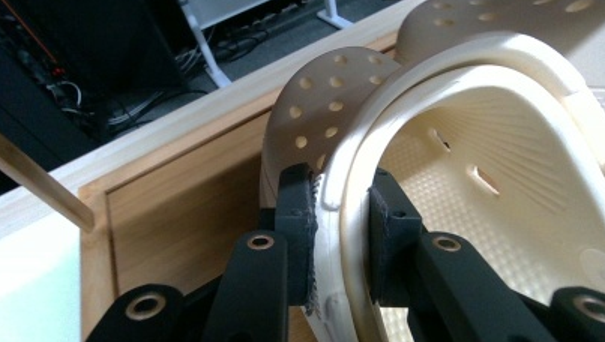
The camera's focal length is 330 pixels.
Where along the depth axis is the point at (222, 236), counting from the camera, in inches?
8.2 in

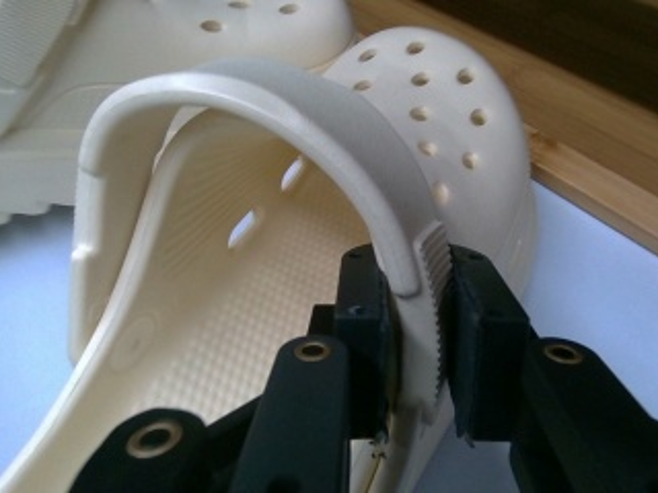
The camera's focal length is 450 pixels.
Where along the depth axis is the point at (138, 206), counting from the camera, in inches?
5.5 in

